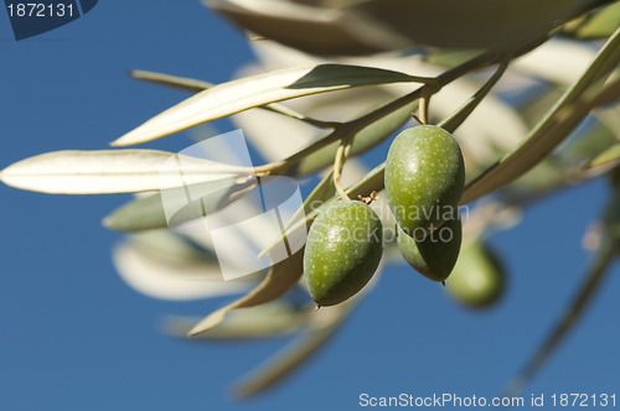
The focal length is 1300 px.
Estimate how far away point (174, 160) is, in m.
0.27
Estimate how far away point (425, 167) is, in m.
0.22
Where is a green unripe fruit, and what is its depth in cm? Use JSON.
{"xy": [424, 178], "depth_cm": 22.2}
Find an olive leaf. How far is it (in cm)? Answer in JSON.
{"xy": [258, 94], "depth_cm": 24.1}
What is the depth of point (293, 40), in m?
0.26
